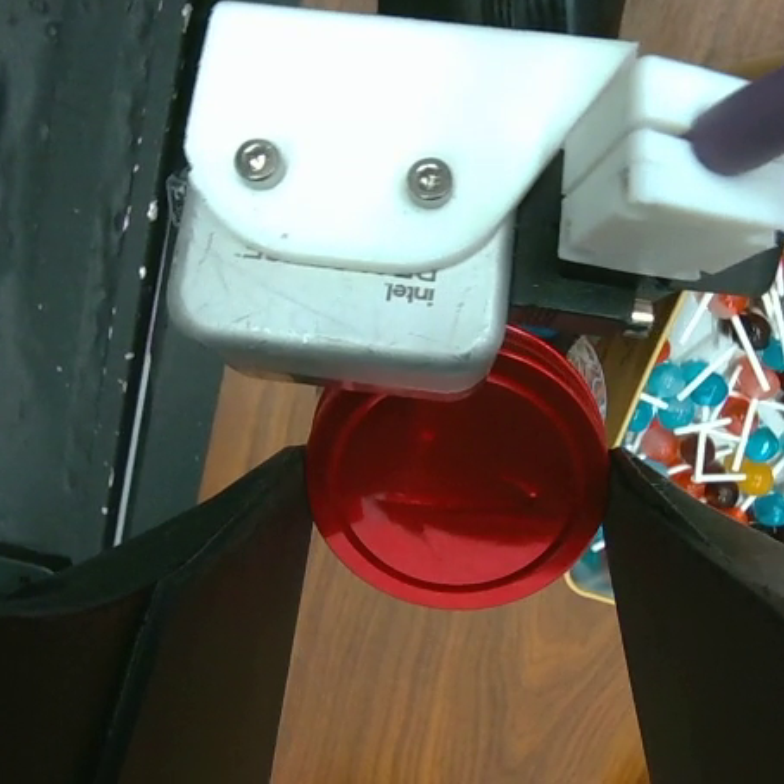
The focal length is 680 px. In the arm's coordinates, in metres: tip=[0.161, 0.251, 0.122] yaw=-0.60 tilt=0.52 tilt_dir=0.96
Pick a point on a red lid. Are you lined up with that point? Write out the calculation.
Red lid: at (461, 503)
Where the gripper would land: (456, 462)
Offset right in the picture ~ 0.001 m
Offset up in the picture ~ -0.003 m
Picture right, in the arm's axes = (cos(yaw), sin(yaw)) = (cos(-0.60), sin(-0.60)) = (0.825, -0.565)
Picture up, in the arm's axes = (-sin(yaw), cos(yaw)) = (0.565, 0.825)
Move = offset right * picture right + offset up * picture up = 0.001 * (0.825, -0.565) + (-0.003) * (0.565, 0.825) = (-0.001, -0.003) m
Goal = tip + move = (0.161, 0.251) + (-0.001, -0.003) = (0.160, 0.248) m
Distance to move = sqrt((-0.001)**2 + (-0.003)**2) = 0.003 m
Lined up (within 0.02 m)? 0.003 < 0.02, so yes
